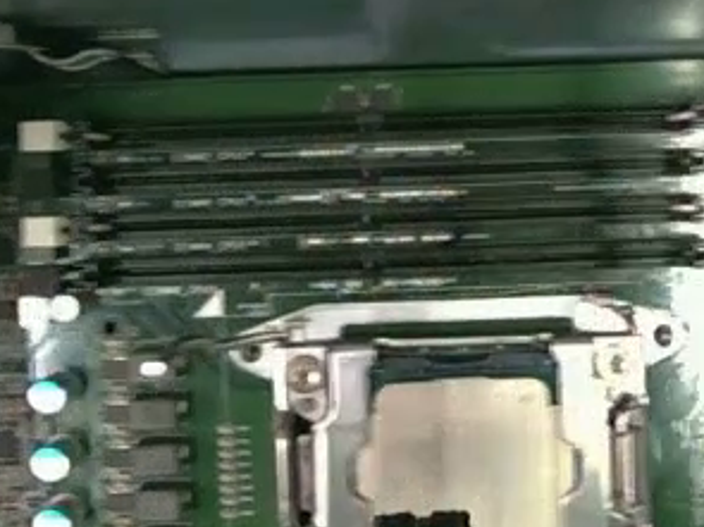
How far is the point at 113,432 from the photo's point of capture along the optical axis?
0.223 meters

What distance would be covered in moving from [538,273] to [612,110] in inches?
1.61

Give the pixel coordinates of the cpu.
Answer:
[466,454]

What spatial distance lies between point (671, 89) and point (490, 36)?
0.056 metres

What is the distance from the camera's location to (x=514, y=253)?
0.218 m

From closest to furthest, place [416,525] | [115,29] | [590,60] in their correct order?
[416,525] < [115,29] < [590,60]

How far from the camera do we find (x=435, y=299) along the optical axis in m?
0.219

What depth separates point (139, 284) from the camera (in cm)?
22.0

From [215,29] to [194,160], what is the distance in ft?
0.148

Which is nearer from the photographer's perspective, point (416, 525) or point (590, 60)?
point (416, 525)

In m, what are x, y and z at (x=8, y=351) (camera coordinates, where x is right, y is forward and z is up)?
(-0.080, 0.222, -0.020)

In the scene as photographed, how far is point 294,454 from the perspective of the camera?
21.9 cm

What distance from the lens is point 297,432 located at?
0.219 metres

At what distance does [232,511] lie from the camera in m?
0.225

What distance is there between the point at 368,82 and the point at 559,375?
79mm

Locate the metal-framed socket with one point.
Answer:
(320, 470)

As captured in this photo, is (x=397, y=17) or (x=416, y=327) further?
(x=416, y=327)

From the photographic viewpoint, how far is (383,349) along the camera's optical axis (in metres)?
0.216

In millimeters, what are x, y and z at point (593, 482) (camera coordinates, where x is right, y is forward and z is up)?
(54, 217, -49)
